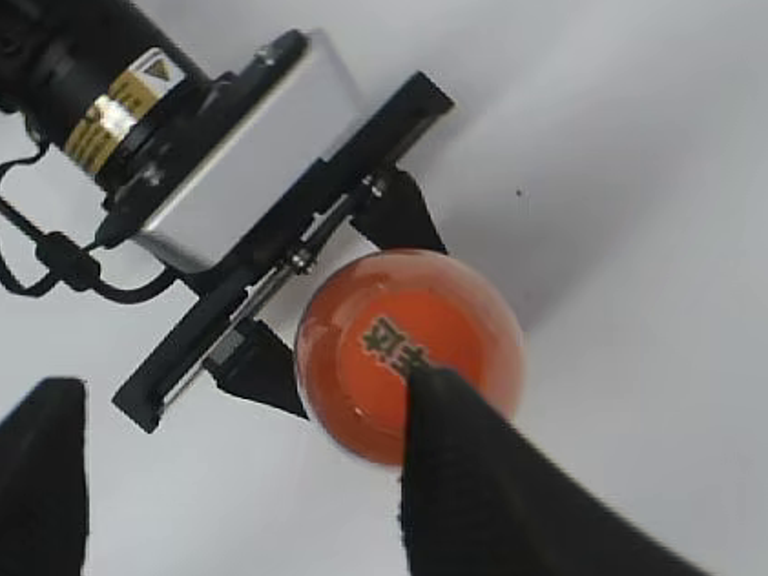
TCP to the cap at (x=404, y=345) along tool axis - 5.7 cm.
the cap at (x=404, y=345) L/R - Right.
